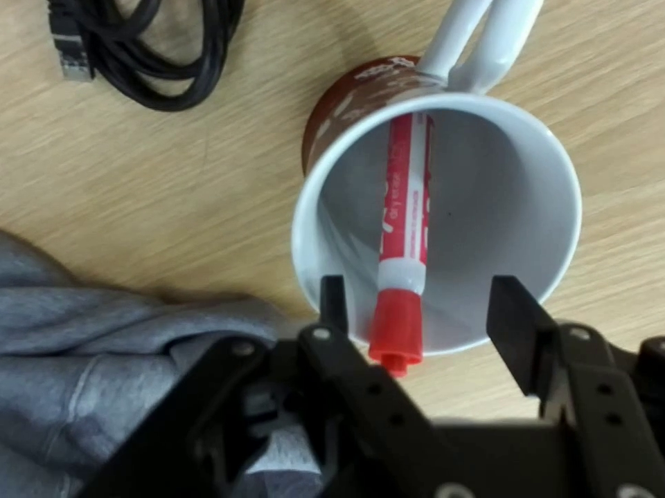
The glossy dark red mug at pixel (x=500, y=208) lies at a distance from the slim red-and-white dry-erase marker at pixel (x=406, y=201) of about 5.8 cm.
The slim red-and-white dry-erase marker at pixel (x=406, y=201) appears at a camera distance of 17.6 cm.
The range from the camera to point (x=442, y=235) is 23.8 cm.
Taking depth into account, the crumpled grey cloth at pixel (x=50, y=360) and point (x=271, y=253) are 11.1 cm apart.
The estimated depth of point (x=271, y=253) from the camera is 25.9 cm.
